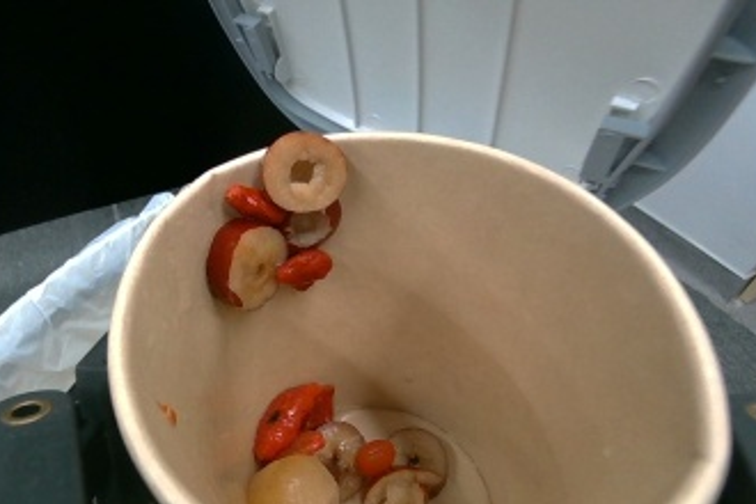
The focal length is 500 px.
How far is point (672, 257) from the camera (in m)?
1.41
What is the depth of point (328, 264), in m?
0.12
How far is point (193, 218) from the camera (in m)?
0.09
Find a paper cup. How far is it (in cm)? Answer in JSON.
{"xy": [427, 344], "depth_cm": 14.2}
